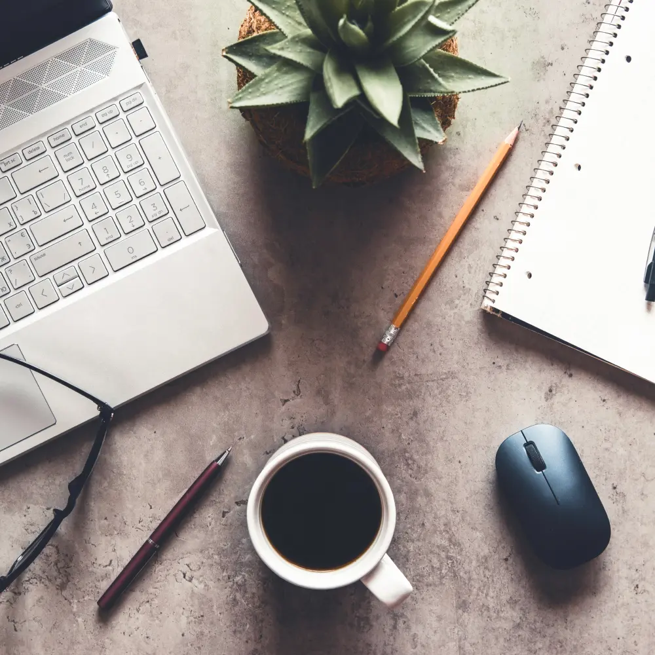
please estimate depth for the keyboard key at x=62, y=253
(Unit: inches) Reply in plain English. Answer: From the viewpoint of this photo, the keyboard key at x=62, y=253 is 23.1 in away.
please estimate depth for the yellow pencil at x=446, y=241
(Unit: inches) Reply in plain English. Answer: From the viewpoint of this photo, the yellow pencil at x=446, y=241 is 24.9 in away.
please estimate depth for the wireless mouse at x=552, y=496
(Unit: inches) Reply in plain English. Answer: From the viewpoint of this photo, the wireless mouse at x=552, y=496 is 24.1 in away.
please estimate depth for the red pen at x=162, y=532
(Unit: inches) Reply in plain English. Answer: From the viewpoint of this photo, the red pen at x=162, y=532 is 24.7 in away.
